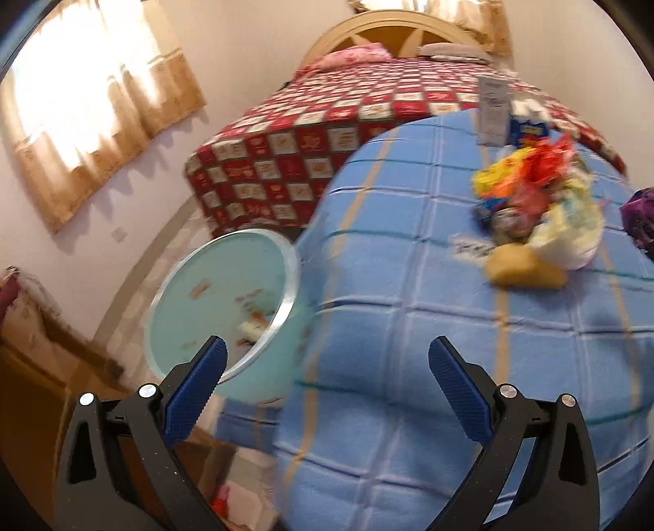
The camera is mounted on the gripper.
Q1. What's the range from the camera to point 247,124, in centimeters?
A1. 81.3 cm

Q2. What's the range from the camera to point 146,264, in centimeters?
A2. 142.3 cm

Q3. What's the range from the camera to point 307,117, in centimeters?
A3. 66.0 cm

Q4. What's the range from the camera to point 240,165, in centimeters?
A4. 83.3 cm

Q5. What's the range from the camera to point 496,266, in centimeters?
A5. 17.4 cm

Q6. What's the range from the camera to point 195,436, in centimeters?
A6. 55.2 cm

